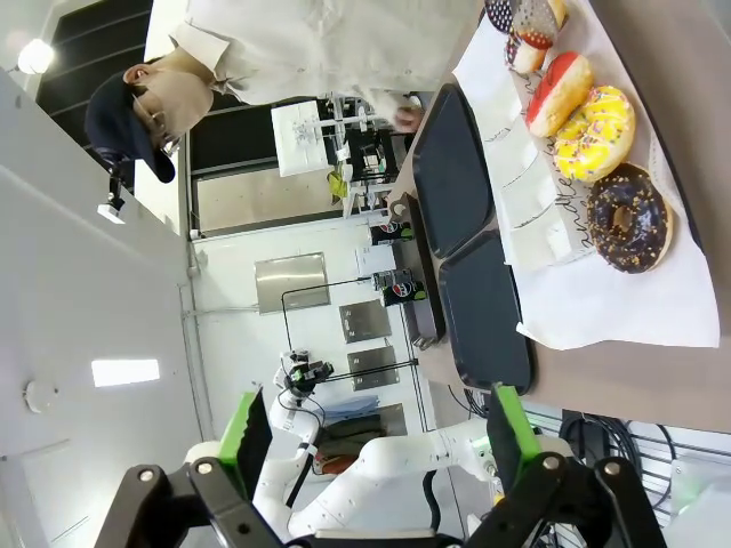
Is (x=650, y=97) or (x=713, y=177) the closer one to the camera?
(x=713, y=177)

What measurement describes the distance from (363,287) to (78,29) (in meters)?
4.045

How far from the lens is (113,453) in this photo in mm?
1787

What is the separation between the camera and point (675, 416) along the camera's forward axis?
0.292 metres

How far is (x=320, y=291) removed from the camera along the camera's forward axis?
12.146 ft

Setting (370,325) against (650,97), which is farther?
(370,325)

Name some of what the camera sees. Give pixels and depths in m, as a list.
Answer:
- donuts (627, 217): 0.291 m
- trays (486, 307): 0.713 m

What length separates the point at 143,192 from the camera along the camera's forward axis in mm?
3184

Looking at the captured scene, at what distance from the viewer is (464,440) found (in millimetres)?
1042

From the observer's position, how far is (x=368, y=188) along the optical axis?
3111 millimetres

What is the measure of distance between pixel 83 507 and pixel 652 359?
213.6 centimetres

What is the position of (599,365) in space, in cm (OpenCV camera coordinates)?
(26.5, 9.6, 41.4)

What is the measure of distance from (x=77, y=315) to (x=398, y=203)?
5.764ft

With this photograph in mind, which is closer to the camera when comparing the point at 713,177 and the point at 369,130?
the point at 713,177

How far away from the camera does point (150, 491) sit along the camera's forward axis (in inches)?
3.32

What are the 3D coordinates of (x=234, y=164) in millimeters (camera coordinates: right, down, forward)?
(-1275, -1135, 3763)

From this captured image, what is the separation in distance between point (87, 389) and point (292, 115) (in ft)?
8.036

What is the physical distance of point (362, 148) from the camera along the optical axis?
10.008ft
